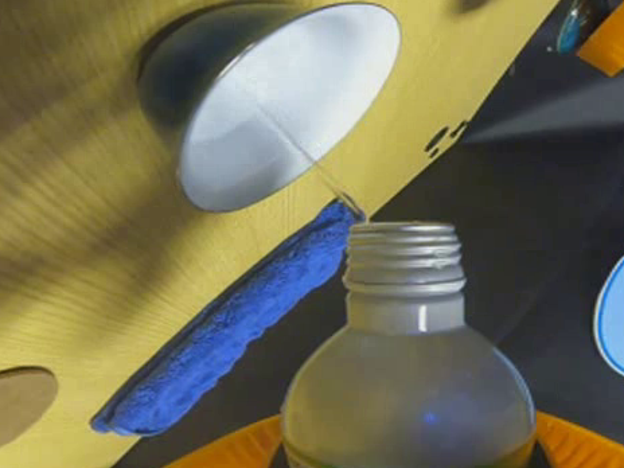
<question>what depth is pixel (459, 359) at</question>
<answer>8.2cm</answer>
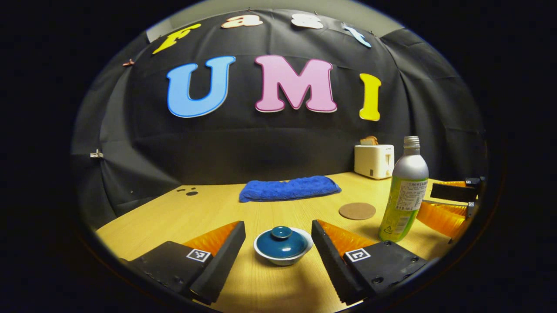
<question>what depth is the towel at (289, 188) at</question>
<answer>48.4cm</answer>
